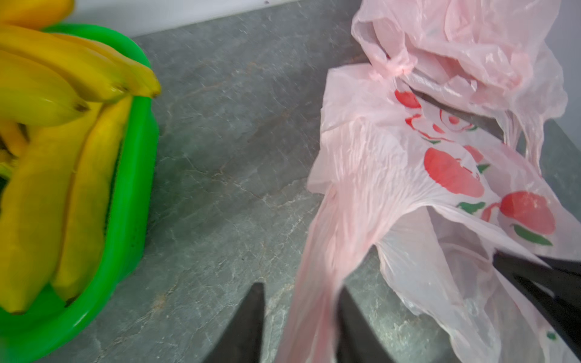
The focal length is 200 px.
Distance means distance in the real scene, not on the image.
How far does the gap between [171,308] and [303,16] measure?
0.47m

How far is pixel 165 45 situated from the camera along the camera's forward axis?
0.32 metres

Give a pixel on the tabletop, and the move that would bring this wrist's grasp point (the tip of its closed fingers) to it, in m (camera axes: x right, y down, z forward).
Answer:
(226, 157), offset (-0.091, -0.078, 0.185)

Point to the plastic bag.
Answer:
(376,176)

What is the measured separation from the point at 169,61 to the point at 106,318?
1.063ft

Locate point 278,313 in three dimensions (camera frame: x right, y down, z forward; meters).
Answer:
(-0.017, 0.145, 0.235)

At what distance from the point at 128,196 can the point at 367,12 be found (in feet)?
1.22

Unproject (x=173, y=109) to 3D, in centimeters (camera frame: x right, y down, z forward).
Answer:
(-17.1, -9.3, 29.1)

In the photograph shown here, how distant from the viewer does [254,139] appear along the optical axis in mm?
292

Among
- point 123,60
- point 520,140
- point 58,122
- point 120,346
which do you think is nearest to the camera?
point 58,122

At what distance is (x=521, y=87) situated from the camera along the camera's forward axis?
0.887 feet

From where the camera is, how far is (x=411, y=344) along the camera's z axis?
24.1cm

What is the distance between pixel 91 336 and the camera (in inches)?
8.21

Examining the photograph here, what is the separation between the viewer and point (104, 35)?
19.7 centimetres

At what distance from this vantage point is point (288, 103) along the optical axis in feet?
1.04

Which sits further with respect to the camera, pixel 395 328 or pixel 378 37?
pixel 378 37

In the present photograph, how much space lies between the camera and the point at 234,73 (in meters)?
0.32

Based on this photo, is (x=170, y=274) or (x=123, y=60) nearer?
(x=123, y=60)
